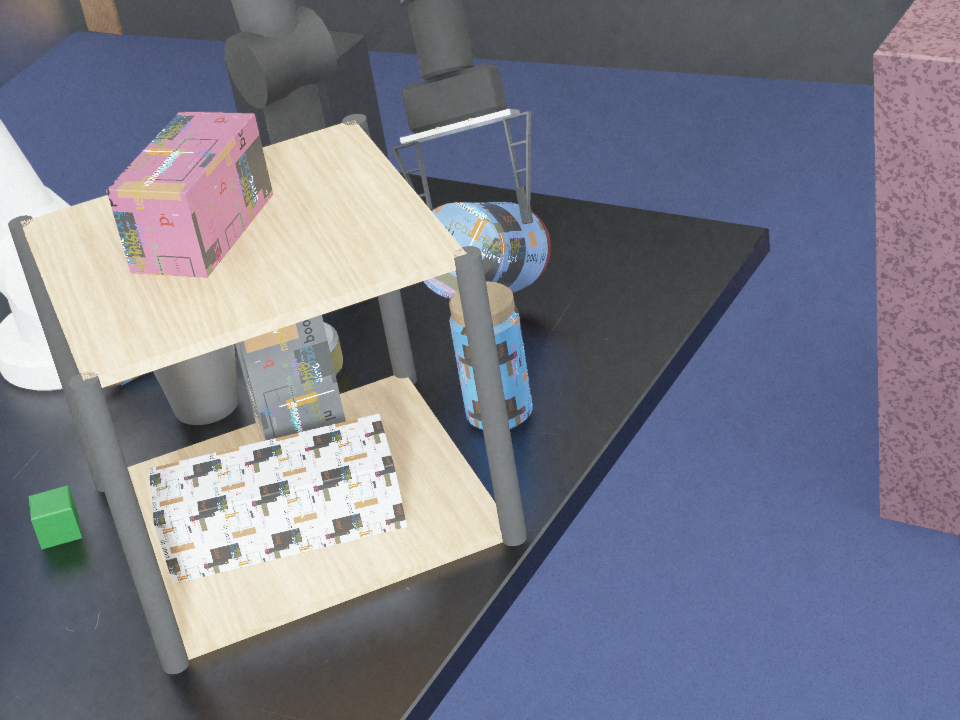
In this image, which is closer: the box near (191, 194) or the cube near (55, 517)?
The box is nearer.

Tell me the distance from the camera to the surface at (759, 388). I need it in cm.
317 cm or so.

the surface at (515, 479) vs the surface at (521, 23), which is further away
That would be the surface at (521, 23).

